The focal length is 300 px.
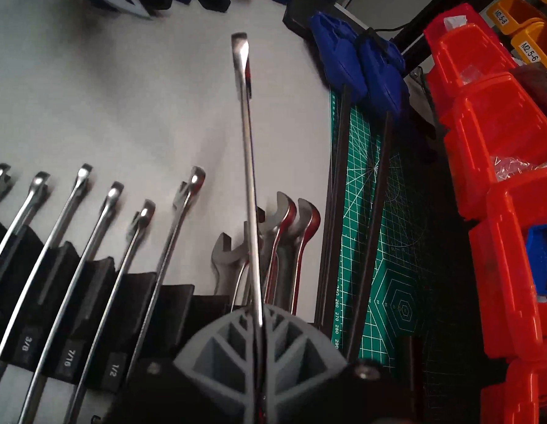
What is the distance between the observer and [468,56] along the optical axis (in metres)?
0.28

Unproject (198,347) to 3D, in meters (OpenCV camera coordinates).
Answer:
(-0.021, 0.038, 0.080)

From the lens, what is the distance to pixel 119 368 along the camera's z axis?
114 mm

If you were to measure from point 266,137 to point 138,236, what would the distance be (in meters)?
0.15

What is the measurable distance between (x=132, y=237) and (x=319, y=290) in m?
0.13

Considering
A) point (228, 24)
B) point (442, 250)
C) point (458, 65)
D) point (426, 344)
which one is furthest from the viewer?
point (442, 250)

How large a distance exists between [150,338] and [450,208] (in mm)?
400

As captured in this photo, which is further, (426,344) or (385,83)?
(385,83)

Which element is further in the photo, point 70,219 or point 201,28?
point 201,28

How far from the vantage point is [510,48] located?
12.87 inches

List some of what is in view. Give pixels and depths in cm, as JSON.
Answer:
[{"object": "rack", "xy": [134, 292], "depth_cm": 13.0}]

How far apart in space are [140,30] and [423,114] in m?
0.42

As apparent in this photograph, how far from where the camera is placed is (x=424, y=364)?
243 mm

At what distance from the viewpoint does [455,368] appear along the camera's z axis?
10.29 inches

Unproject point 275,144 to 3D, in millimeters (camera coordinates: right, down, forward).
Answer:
(2, -59, 262)

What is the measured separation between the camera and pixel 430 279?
298mm

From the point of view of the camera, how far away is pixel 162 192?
18.7 cm

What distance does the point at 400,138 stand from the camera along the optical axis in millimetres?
392
